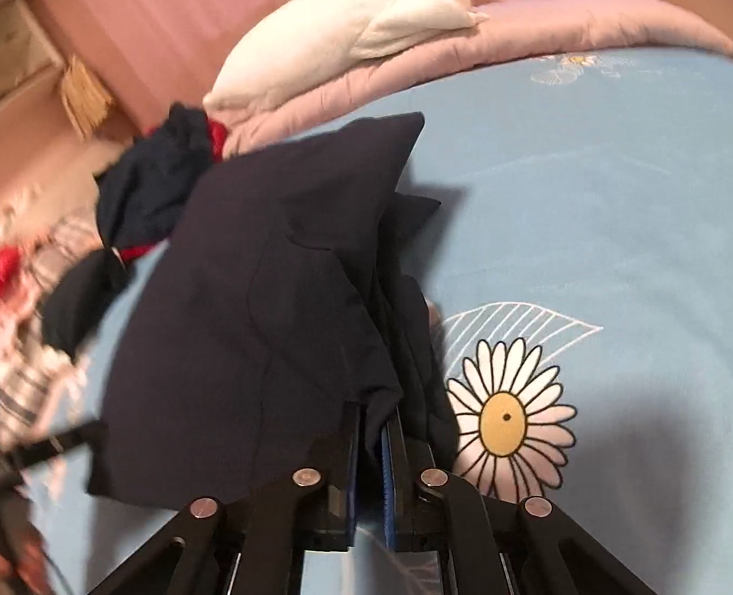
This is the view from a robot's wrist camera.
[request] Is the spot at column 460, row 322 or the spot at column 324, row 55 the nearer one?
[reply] the spot at column 460, row 322
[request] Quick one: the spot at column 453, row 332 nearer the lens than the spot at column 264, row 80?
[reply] yes
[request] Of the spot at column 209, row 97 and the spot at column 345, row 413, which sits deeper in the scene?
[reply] the spot at column 209, row 97
